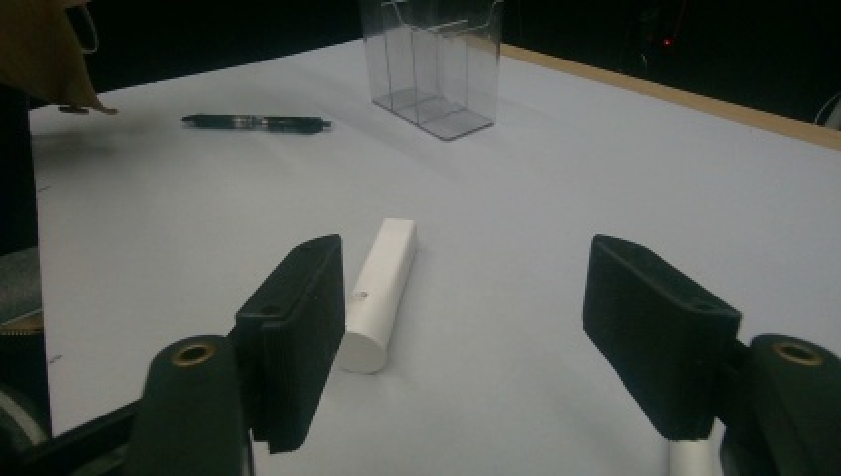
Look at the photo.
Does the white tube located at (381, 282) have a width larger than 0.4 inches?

Yes.

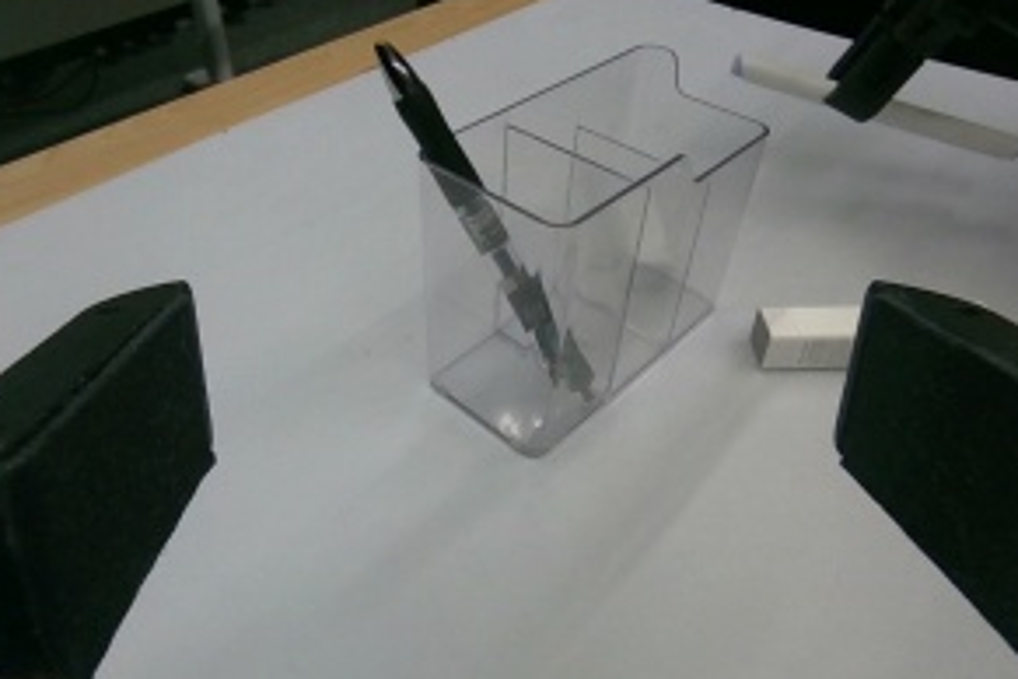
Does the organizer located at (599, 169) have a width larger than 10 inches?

No.

